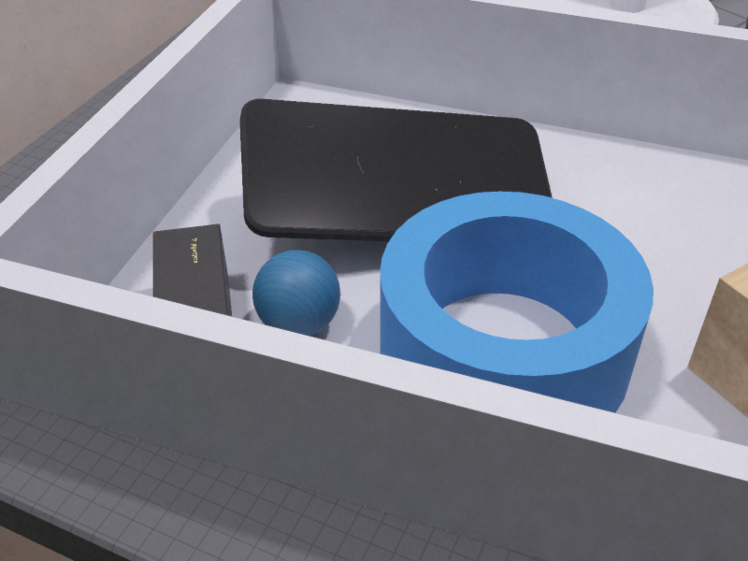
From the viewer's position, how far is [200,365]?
0.314 meters

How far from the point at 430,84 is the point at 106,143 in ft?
0.721

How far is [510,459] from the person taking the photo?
29.1 cm

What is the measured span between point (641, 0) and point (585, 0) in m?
0.040

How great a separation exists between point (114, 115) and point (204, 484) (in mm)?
178

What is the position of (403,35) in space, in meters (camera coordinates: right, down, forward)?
(0.018, -0.147, 0.525)

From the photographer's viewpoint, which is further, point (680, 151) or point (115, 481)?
point (680, 151)

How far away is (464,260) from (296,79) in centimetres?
22.8

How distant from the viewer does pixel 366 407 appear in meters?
0.298

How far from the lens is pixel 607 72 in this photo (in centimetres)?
49.8

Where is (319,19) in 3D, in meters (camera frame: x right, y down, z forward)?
(-0.034, -0.161, 0.537)

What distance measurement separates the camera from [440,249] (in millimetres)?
386

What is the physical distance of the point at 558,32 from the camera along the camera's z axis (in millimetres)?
492

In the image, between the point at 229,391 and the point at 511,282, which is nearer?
the point at 229,391

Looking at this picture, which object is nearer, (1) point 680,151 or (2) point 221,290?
(2) point 221,290

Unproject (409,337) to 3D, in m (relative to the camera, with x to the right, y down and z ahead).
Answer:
(0.014, 0.022, 0.340)

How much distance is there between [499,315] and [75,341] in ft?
0.628

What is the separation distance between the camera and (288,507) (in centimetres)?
34.0

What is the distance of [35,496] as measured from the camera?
0.344 metres

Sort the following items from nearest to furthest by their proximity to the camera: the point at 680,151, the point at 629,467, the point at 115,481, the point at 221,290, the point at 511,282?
the point at 629,467
the point at 115,481
the point at 221,290
the point at 511,282
the point at 680,151

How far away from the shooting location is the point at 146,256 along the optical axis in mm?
444

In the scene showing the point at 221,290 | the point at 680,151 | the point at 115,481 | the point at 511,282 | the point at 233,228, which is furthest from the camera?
the point at 680,151

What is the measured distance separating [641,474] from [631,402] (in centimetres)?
10.4
